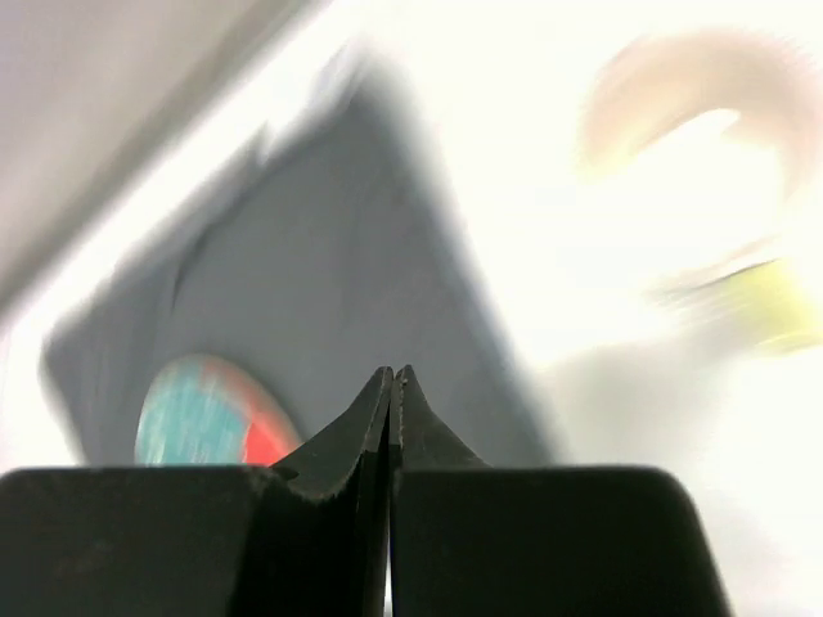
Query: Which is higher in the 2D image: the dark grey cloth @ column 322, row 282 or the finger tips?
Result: the dark grey cloth @ column 322, row 282
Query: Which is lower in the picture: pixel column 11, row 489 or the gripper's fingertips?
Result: pixel column 11, row 489
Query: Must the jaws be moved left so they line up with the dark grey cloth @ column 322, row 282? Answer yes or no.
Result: yes
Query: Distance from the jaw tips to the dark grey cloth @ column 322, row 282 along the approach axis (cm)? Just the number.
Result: 17.2
